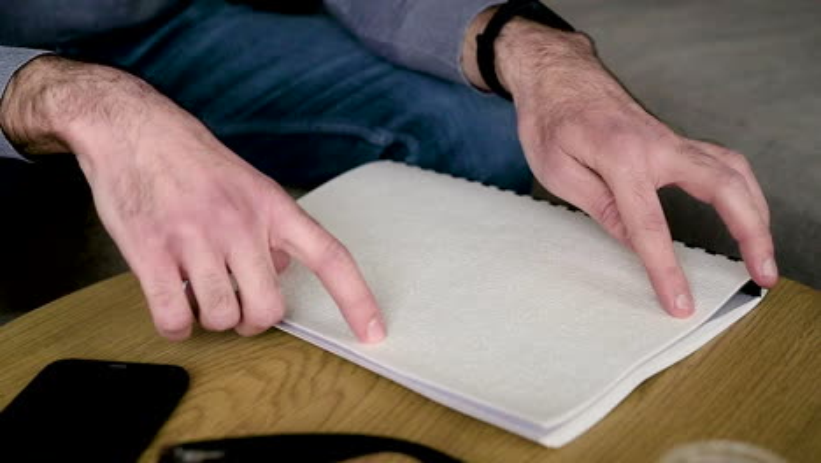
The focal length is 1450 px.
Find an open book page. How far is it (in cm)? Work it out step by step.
Location: (493, 297)
Opposite edges: (293, 265), (690, 332)
Span in pixels = √((690 − 293)² + (332 − 265)²) = 403 px
Actual span ≈ 25.0 cm
Depth = focal length × actual span ÷ span in pixels = 1450 × 25.0 ÷ 403 = 90.0 cm
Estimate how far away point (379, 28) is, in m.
1.334
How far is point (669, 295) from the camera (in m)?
0.876
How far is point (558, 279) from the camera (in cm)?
91.4
